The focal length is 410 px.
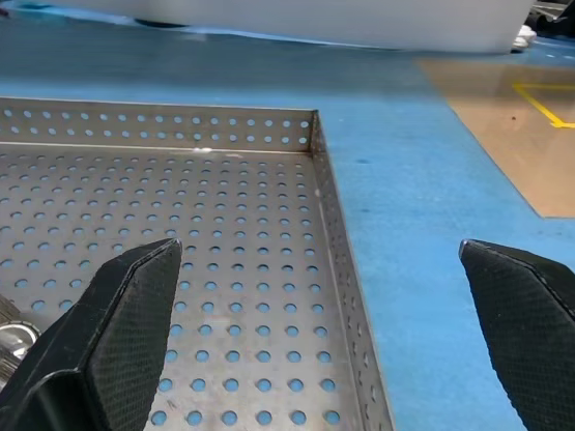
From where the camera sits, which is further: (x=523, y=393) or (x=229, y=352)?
(x=229, y=352)

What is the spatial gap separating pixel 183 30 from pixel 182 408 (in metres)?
0.59

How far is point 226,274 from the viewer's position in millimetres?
240

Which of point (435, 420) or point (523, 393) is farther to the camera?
point (435, 420)

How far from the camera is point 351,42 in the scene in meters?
0.63

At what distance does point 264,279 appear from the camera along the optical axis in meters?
0.24

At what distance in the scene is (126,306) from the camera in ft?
0.23

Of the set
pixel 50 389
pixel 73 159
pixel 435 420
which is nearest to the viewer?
pixel 50 389

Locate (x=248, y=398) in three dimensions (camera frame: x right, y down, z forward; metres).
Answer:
(-0.018, 0.082, 0.182)

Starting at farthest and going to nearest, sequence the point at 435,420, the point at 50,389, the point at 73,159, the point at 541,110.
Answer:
the point at 541,110 > the point at 73,159 > the point at 435,420 > the point at 50,389

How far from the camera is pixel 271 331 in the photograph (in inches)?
8.36

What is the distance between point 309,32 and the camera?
61.7 centimetres

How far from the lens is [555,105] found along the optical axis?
490mm

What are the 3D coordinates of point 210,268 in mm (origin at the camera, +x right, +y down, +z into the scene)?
(-46, 32, 244)

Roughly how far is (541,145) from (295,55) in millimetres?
326

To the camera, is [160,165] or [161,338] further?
[160,165]

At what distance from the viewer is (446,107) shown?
46.5cm

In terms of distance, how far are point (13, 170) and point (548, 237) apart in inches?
15.47

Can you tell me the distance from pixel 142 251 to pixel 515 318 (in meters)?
0.08

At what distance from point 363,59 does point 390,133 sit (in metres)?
0.22

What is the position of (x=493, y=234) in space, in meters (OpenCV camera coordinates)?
(0.143, 0.014, 0.290)

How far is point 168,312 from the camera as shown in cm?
9.0

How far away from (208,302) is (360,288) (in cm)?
8.4
